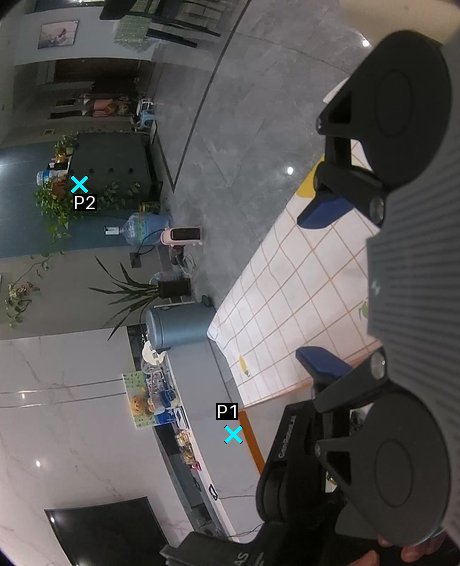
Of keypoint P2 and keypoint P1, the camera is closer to keypoint P1.
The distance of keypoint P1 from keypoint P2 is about 2.40 meters.
